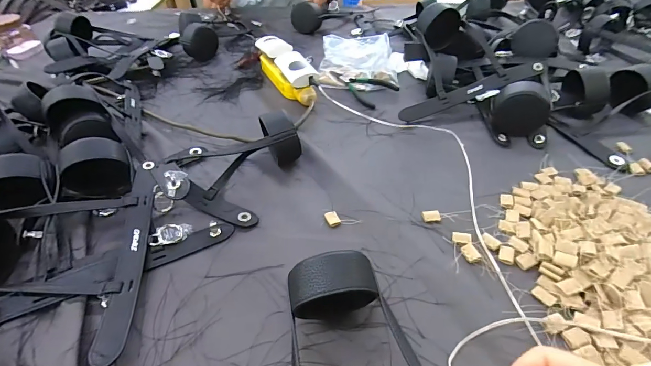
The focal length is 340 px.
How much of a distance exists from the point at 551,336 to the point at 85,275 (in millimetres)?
457

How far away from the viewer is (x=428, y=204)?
430 millimetres

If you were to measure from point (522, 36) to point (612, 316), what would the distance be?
508 millimetres

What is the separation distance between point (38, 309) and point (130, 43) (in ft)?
2.062

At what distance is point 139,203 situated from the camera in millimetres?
412

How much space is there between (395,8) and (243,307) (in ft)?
2.933

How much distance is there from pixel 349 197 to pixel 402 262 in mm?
116

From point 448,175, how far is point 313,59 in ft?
1.447

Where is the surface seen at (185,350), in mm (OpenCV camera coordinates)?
(-127, 152, 310)

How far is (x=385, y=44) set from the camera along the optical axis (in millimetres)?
648

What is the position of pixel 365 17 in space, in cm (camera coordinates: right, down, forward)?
(10.9, -44.8, 92.5)

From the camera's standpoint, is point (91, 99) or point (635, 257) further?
point (91, 99)

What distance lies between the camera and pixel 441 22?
60.2cm

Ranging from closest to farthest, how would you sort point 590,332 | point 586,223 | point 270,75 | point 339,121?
point 590,332 → point 586,223 → point 339,121 → point 270,75

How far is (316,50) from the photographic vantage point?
2.592 feet

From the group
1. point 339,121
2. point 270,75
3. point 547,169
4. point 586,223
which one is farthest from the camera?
point 270,75

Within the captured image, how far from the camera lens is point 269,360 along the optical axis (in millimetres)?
302

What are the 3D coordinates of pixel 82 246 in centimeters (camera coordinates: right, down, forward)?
(-27.9, 7.2, 39.2)

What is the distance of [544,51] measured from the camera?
1.993 ft

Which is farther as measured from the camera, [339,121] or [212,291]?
[339,121]

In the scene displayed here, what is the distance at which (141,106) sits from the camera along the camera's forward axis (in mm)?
630

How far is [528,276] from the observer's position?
1.147ft

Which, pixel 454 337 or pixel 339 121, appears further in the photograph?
pixel 339 121
